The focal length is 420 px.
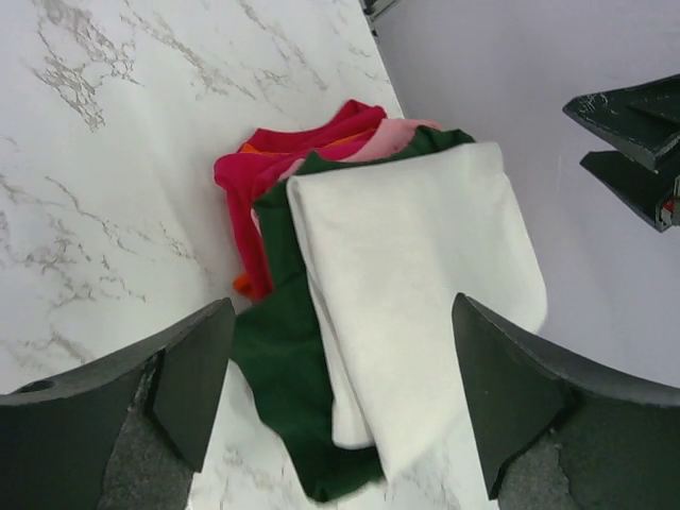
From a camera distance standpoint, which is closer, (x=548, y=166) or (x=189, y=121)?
(x=189, y=121)

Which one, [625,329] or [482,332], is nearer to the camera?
[482,332]

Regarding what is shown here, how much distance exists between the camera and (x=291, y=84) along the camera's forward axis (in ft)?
1.37

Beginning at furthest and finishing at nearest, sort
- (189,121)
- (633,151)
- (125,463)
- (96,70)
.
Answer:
(189,121)
(96,70)
(633,151)
(125,463)

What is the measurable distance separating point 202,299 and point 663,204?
35.4 centimetres

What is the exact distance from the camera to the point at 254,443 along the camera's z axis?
0.32m

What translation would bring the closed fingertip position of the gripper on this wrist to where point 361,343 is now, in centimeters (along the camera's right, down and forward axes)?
(1.2, 3.7, 11.8)

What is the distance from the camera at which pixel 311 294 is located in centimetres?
27.2

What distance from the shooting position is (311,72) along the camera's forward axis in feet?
1.44

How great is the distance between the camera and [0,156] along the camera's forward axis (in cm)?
24.6

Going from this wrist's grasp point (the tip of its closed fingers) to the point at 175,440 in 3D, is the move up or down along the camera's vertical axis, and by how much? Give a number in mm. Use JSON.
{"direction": "down", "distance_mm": 26}

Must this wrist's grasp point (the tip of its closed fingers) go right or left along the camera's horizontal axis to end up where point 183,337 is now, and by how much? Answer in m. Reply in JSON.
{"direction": "left", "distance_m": 0.040}

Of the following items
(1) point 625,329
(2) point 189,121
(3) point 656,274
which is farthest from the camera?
(1) point 625,329

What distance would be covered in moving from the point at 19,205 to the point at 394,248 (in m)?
0.24

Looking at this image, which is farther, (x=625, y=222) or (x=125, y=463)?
(x=625, y=222)

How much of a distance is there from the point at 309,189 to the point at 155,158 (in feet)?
0.43

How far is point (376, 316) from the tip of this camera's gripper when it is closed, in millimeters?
131

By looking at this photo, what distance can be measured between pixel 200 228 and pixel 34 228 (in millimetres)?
105

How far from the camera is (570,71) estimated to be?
0.47 meters

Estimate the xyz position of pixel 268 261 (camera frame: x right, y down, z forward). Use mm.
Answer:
(-52, 3, 281)

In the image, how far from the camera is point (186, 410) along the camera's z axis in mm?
106

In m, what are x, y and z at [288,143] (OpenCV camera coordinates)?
(-0.054, -0.106, 0.391)

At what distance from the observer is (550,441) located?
7.9 centimetres

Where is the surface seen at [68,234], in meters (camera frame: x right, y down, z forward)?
(-0.176, -0.014, 0.262)

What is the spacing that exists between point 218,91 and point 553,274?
47.0 centimetres

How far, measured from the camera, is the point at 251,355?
291mm

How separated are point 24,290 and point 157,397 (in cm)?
21.1
